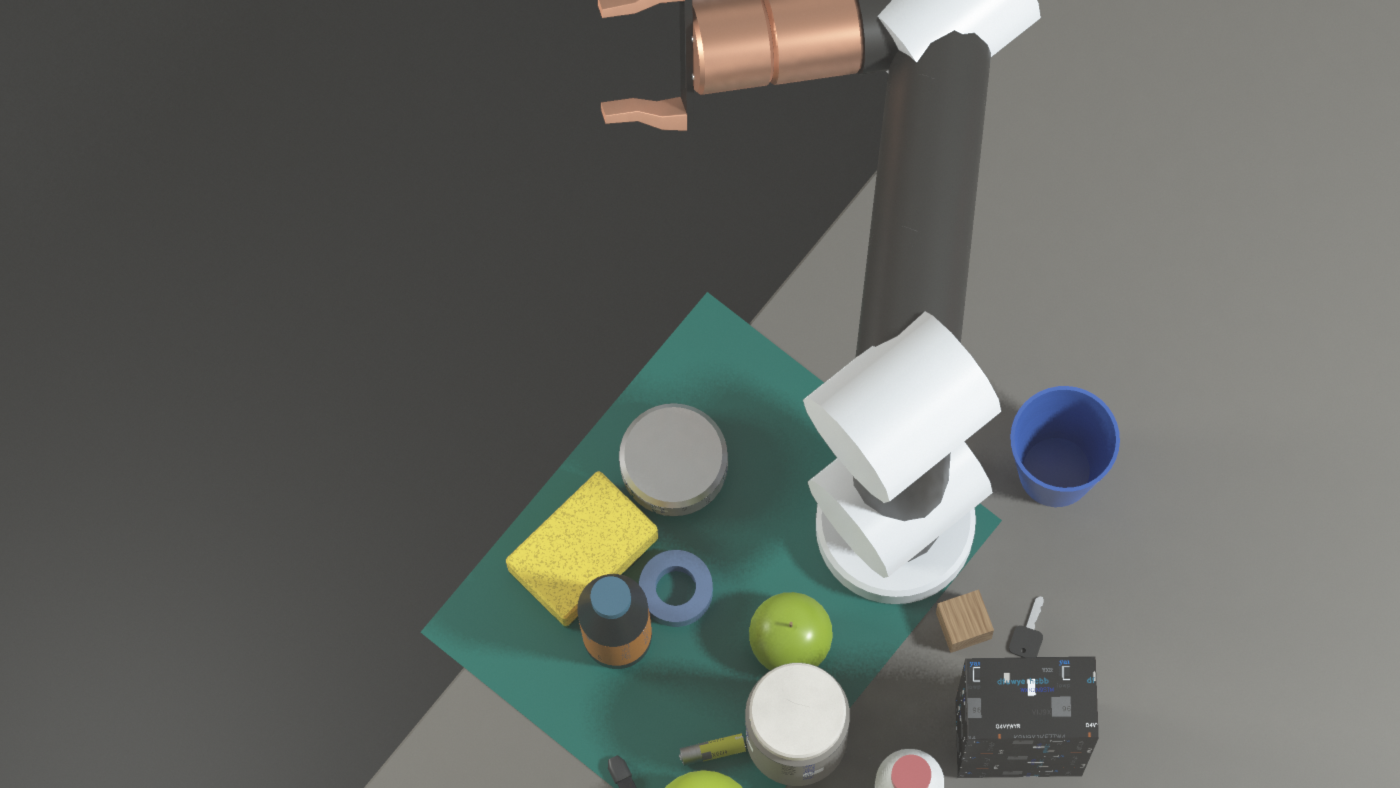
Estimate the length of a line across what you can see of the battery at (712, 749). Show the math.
Actual size ≈ 5.0 cm
Opposite edges: (680, 757), (743, 742)
Size in pixels = √((743 − 680)² + (757 − 742)²) = 65 px
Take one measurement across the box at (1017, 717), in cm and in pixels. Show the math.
Actual size ≈ 10.5 cm
Opposite edges: (956, 718), (1097, 716)
Size in pixels = √((1097 − 956)² + (718 − 716)²) = 141 px
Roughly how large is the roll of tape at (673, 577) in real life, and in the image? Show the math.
Actual size ≈ 5.9 cm
Opposite edges: (665, 552), (690, 623)
Size in pixels = √((690 − 665)² + (623 − 552)²) = 75 px
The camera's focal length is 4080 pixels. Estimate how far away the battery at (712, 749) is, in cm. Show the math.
Distance from the camera = focal length × actual size / size in pixels = 4080 × 5.0 / 65 = 313.8 cm
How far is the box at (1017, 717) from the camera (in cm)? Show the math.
Distance from the camera = focal length × actual size / size in pixels = 4080 × 10.5 / 141 = 303.8 cm
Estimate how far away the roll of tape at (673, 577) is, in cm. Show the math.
Distance from the camera = focal length × actual size / size in pixels = 4080 × 5.9 / 75 = 321.0 cm
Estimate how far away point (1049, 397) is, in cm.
314.8
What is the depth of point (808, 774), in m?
3.113
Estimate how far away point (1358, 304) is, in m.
3.259
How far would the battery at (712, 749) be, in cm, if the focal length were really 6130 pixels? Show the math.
Distance from the camera = focal length × actual size / size in pixels = 6130 × 5.0 / 65 = 471.5 cm
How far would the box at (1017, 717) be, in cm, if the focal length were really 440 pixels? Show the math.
Distance from the camera = focal length × actual size / size in pixels = 440 × 10.5 / 141 = 32.8 cm
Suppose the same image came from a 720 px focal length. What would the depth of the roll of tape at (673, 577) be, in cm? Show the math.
Distance from the camera = focal length × actual size / size in pixels = 720 × 5.9 / 75 = 56.6 cm
